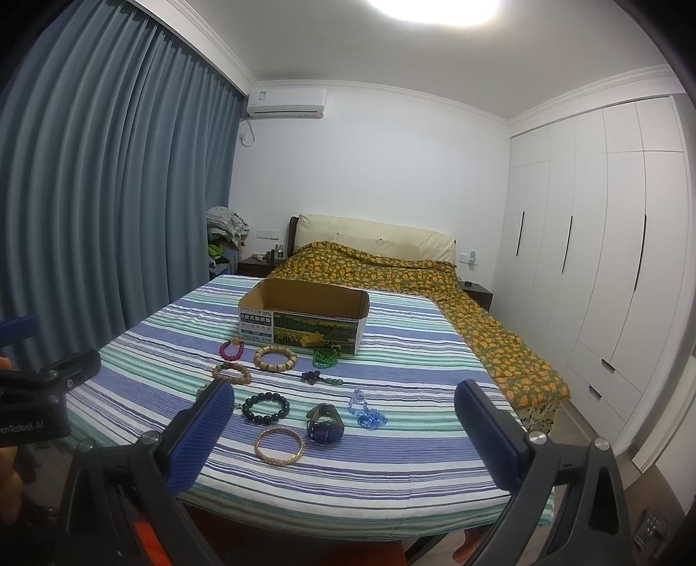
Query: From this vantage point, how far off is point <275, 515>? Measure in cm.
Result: 23 centimeters.
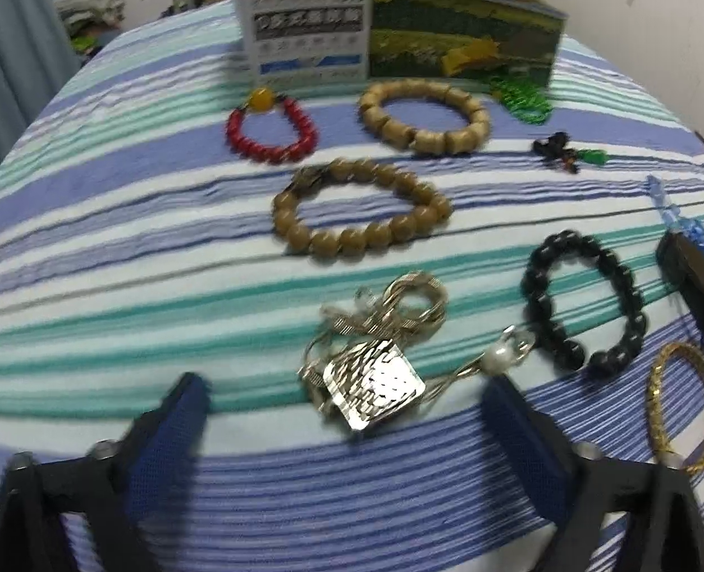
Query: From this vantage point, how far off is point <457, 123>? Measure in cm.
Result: 21 centimeters.
